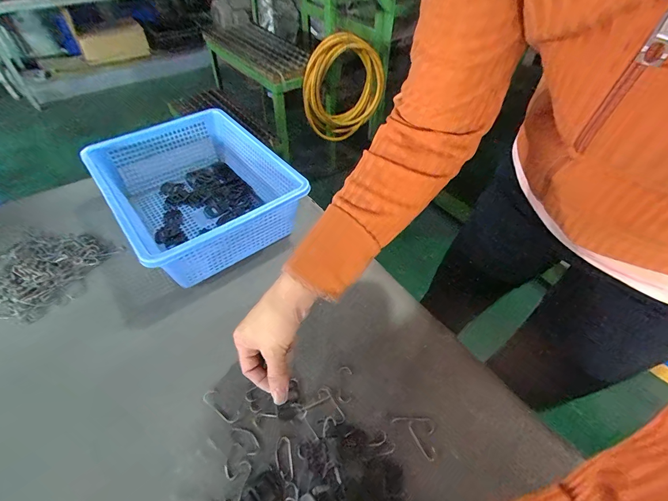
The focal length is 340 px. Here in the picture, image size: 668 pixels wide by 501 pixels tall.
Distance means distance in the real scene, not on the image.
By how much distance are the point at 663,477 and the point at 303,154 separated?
5.102 feet

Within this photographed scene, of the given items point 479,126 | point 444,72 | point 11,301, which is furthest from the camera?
point 11,301

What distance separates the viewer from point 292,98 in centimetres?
138.7

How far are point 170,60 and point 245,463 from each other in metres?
2.625

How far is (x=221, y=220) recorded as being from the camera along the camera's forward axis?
574 millimetres

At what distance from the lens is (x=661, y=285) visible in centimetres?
35.7

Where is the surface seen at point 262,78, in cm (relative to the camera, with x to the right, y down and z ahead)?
(-42.5, -103.0, 200.9)

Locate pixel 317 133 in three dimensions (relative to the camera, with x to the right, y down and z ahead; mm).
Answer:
(-72, -512, 1469)

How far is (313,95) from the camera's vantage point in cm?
134.2

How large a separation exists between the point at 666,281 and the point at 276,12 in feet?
8.286

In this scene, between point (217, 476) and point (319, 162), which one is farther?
point (319, 162)

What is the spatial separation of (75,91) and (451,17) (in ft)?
8.311

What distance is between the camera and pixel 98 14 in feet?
6.937

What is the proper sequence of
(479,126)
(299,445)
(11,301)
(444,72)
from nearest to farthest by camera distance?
(444,72)
(479,126)
(299,445)
(11,301)

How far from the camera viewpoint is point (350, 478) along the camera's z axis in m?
0.329

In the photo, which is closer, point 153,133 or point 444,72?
point 444,72

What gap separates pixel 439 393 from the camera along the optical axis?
392 mm

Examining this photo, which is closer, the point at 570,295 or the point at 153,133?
the point at 570,295

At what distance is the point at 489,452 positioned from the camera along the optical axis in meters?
0.350

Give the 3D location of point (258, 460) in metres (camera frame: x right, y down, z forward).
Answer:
(-0.077, 0.214, 0.343)

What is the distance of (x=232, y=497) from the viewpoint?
12.75 inches

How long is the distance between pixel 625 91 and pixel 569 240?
275 millimetres

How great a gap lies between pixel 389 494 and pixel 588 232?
0.334 m
